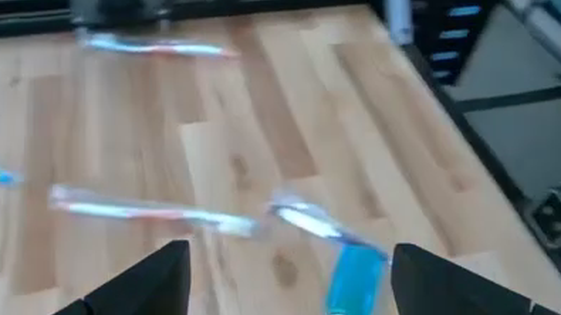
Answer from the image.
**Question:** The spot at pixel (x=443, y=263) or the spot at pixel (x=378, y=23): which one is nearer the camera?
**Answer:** the spot at pixel (x=443, y=263)

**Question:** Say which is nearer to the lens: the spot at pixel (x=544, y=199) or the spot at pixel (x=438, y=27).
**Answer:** the spot at pixel (x=544, y=199)

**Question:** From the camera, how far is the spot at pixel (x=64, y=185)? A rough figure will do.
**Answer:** approx. 448 millimetres

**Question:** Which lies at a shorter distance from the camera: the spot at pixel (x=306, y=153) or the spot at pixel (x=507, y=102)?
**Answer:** the spot at pixel (x=306, y=153)

